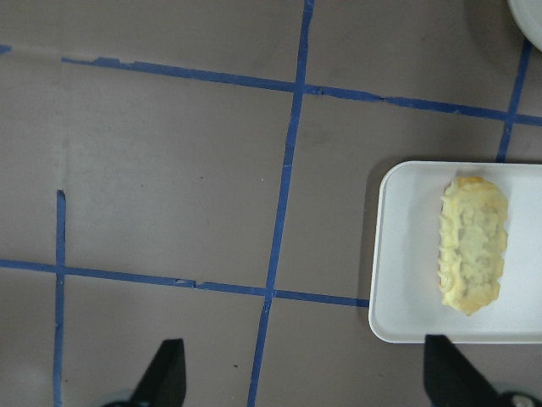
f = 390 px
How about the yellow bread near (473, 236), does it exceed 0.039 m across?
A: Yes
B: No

A: Yes

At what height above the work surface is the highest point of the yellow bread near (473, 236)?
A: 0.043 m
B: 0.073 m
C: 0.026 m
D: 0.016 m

A: 0.043 m

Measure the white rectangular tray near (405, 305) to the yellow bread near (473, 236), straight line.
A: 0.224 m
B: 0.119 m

B: 0.119 m

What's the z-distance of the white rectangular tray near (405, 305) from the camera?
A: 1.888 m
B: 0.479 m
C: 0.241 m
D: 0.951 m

B: 0.479 m

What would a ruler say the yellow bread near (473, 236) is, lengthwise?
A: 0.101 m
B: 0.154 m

B: 0.154 m

